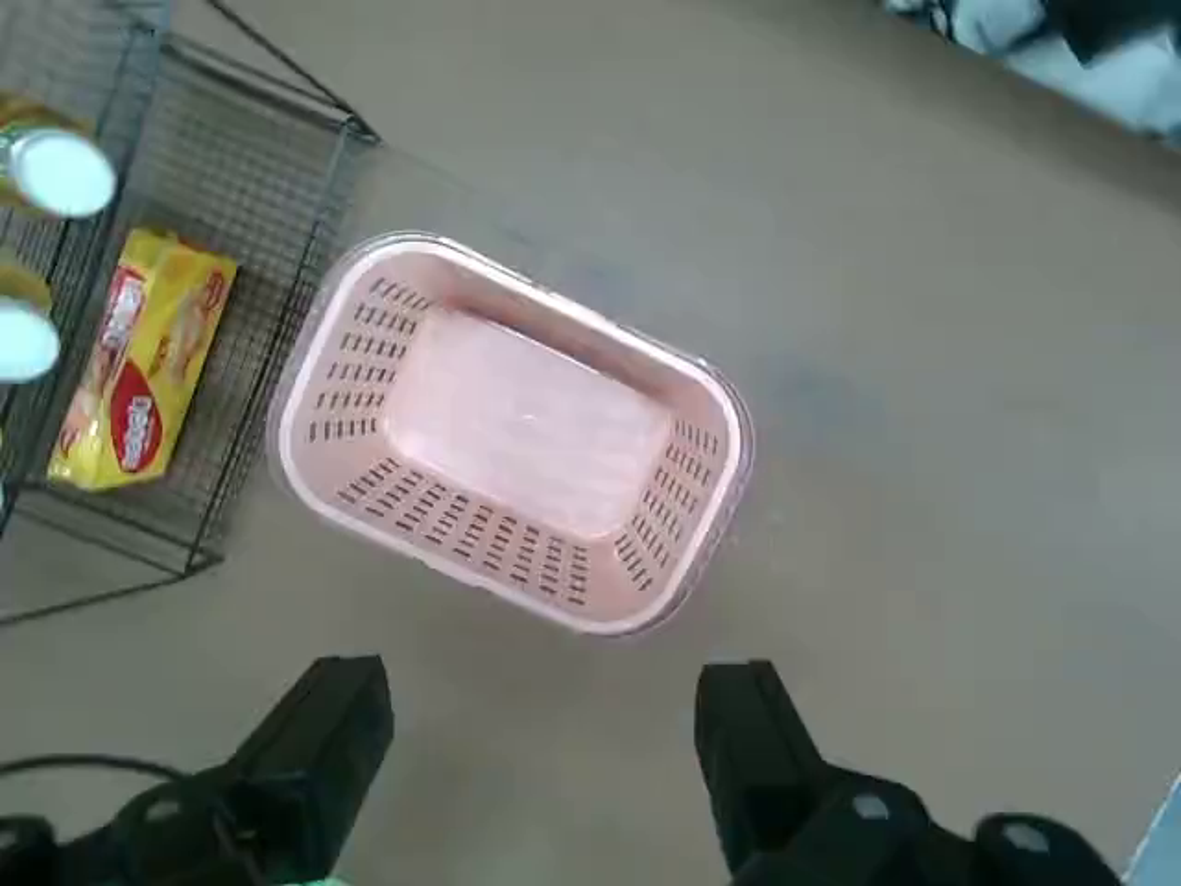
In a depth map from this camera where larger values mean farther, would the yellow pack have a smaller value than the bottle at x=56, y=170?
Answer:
no
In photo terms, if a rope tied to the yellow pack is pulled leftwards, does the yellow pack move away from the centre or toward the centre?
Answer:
away from the centre
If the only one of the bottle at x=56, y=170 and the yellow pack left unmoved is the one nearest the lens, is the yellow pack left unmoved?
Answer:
no
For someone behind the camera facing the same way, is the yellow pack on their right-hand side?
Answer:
no
